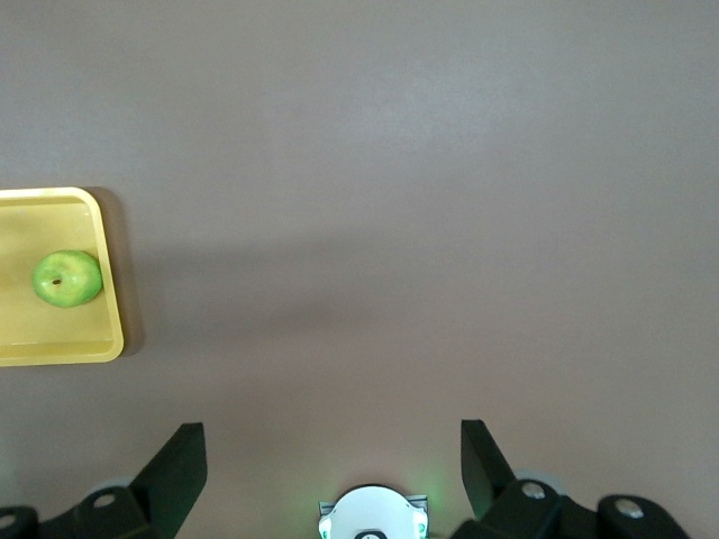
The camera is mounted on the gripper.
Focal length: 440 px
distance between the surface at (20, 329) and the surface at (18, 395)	12.2 cm
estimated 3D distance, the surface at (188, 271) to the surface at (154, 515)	58.1 cm
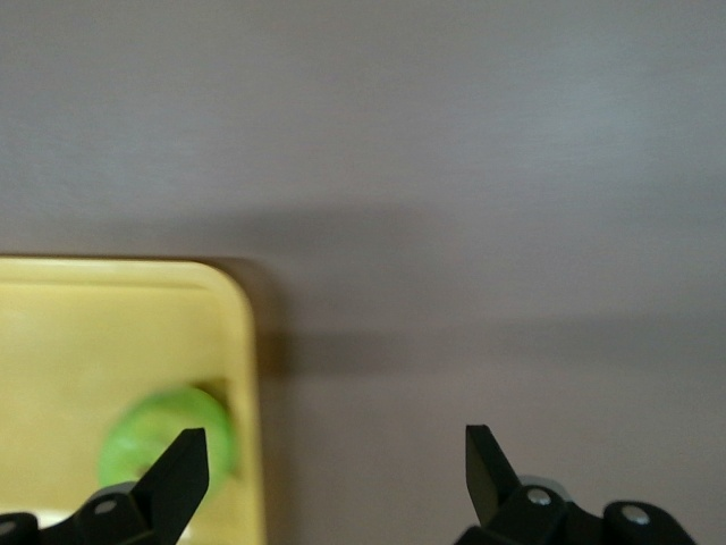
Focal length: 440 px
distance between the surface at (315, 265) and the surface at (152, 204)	12.1 cm
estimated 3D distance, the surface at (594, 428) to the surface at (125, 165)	36.8 cm
